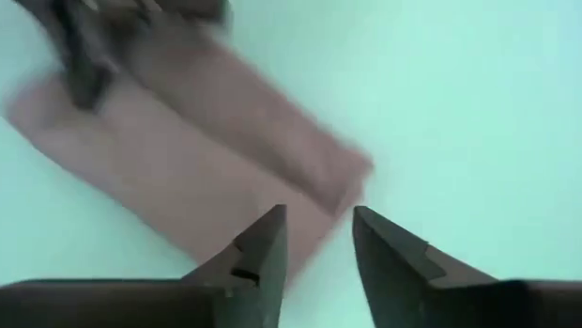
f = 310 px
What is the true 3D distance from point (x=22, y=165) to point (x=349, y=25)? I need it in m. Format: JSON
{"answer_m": 0.312}
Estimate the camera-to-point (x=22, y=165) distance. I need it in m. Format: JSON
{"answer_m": 0.233}
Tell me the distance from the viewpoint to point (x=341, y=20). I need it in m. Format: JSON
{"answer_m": 0.308}
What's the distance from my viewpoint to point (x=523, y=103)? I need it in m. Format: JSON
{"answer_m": 0.316}
